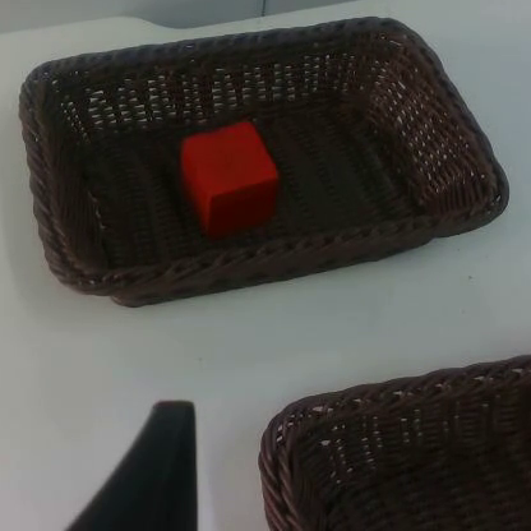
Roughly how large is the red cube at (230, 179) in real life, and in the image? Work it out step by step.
Physical span ~ 6.8 cm
Edge pixels: (216, 131), (246, 228)
Apparent span = sqrt((246 - 216)**2 + (228 - 131)**2) = 102 px
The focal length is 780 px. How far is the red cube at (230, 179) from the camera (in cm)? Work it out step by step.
Distance = focal length * physical span / apparent span = 780 * 6.8 / 102 = 52.0 cm
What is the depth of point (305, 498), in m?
0.084
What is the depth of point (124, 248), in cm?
51.9
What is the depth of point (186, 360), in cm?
49.2
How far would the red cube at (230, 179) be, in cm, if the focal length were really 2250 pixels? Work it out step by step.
Distance = focal length * physical span / apparent span = 2250 * 6.8 / 102 = 150.0 cm
